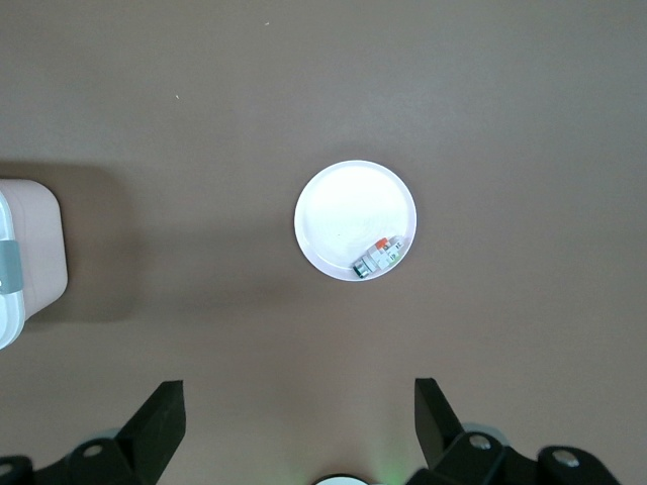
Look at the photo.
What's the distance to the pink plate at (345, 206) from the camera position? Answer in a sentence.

In this image, the depth of the pink plate at (345, 206) is roughly 60.1 cm.

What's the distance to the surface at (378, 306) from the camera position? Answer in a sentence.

In this image, the depth of the surface at (378, 306) is roughly 63.6 cm.

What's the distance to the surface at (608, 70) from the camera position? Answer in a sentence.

In this image, the depth of the surface at (608, 70) is roughly 55.9 cm.

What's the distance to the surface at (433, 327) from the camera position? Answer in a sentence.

In this image, the depth of the surface at (433, 327) is roughly 64.3 cm.

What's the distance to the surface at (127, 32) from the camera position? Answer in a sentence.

In this image, the depth of the surface at (127, 32) is roughly 55.3 cm.

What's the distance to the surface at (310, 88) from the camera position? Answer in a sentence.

In this image, the depth of the surface at (310, 88) is roughly 56.7 cm.

